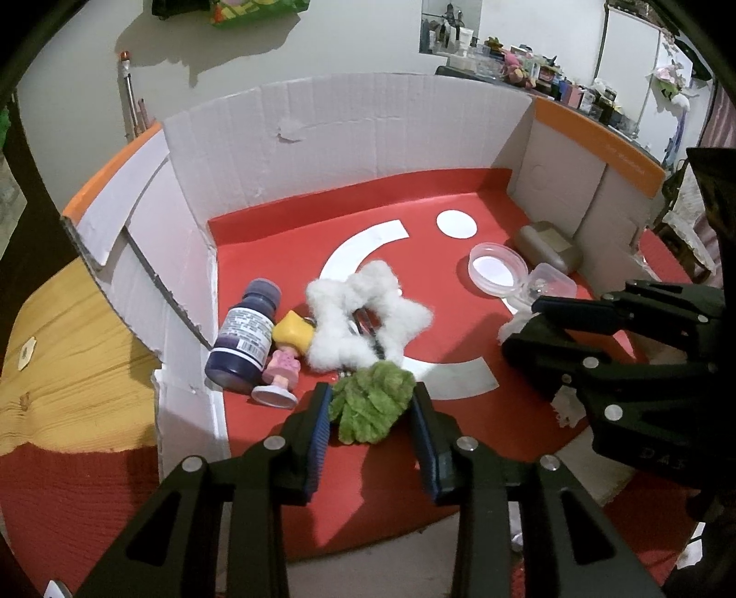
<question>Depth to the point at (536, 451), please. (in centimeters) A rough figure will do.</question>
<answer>Maybe 11cm.</answer>
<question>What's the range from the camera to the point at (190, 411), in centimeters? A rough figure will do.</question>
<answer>The point at (190, 411) sits about 10cm away.</answer>
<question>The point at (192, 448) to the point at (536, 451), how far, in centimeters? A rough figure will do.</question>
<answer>That's roughly 15cm.</answer>
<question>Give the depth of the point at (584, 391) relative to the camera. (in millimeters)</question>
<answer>80mm or so.</answer>
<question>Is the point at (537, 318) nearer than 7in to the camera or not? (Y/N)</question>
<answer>Y</answer>
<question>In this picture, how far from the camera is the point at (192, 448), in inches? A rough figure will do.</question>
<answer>Somewhere near 3in.</answer>
